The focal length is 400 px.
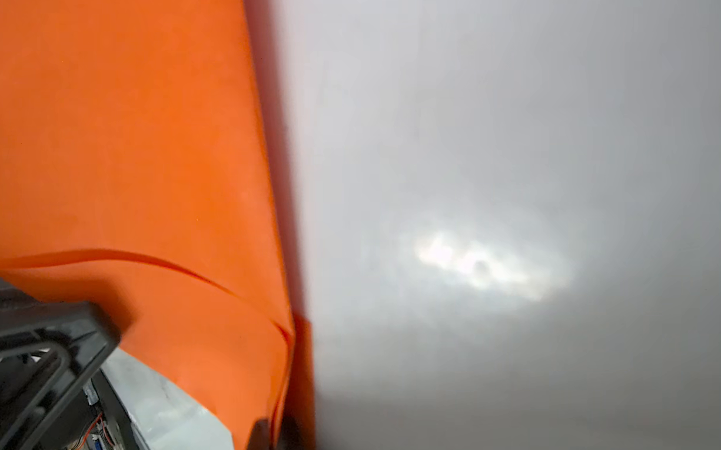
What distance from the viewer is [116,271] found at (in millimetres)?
93

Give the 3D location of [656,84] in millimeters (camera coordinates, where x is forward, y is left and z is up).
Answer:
(35, -21, 10)

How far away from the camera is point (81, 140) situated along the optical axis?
7.4 centimetres

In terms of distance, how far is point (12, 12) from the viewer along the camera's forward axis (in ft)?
0.211

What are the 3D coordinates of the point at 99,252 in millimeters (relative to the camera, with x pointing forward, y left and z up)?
(92, 68, -7)

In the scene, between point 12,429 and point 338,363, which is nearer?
point 338,363

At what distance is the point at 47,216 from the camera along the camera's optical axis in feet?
0.294

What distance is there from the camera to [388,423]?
6.9cm

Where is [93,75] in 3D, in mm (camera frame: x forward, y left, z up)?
(64, 50, 26)

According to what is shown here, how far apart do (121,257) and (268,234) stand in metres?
0.051

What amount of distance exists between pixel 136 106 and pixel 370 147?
0.044m

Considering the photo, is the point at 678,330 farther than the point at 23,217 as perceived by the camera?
No

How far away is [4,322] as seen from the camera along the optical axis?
0.086 m

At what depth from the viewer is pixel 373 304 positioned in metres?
0.062

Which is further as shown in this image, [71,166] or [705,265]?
[71,166]

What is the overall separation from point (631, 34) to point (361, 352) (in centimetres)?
5.1

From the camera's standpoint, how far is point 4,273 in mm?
98

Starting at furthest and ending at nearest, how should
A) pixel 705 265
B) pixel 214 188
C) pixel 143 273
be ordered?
pixel 143 273, pixel 214 188, pixel 705 265

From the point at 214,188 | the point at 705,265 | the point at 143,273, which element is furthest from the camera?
the point at 143,273

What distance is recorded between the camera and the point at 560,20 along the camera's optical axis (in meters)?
0.036

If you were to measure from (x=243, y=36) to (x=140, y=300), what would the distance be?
75 mm

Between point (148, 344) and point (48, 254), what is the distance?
0.121 ft
